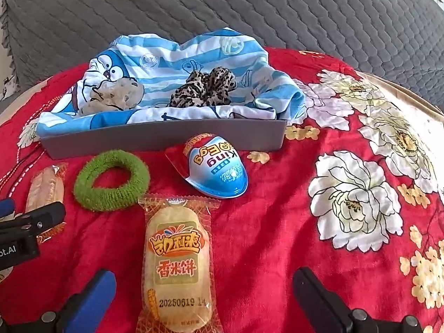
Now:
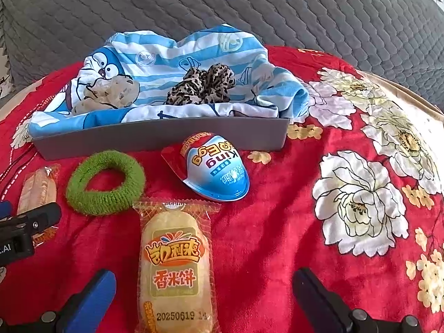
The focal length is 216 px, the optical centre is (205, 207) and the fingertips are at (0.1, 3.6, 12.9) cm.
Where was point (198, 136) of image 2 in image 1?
[200, 137]
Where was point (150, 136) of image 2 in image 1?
[154, 136]
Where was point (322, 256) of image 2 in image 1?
[317, 250]
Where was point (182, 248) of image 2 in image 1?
[184, 240]
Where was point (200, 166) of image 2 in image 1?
[201, 165]
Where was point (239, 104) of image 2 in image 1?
[239, 107]
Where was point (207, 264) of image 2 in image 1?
[207, 255]
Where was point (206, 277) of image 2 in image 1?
[206, 266]
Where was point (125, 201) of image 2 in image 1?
[131, 197]
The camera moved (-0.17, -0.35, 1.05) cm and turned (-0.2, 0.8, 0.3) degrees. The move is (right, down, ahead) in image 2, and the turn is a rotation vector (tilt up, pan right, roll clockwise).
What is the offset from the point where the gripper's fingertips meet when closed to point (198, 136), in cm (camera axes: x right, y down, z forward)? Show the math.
In image 1: (200, 137)
Lens distortion: small
Corrected for the turn = (200, 137) rotated by (0.2, -0.8, -0.3) degrees = (197, 136)
Parallax in x = 197 - 198 = -1 px, too small to triangulate
Depth by eye: about 15.9 cm
Right of the camera: about -0.6 cm
Down from the camera: about -5.4 cm
From the fingertips = (right, down, depth) - fingertips = (-0.6, -5.4, 15.9) - (0.1, 3.6, 12.9) = (-0.7, -9.0, 3.0) cm
Is that point where the fingertips would close? no
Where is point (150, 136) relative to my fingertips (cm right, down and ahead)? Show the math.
In image 1: (154, 136)
Lens distortion: small
Corrected for the turn = (154, 136) rotated by (0.2, -0.8, -0.3) degrees = (150, 135)
Parallax in y = 135 - 136 = -1 px, too small to triangulate
Depth by eye: about 19.6 cm
Right of the camera: about -5.4 cm
Down from the camera: about -6.9 cm
From the fingertips = (right, down, depth) - fingertips = (-5.4, -6.9, 19.6) - (0.1, 3.6, 12.9) = (-5.5, -10.5, 6.7) cm
Is that point where the fingertips would close? no
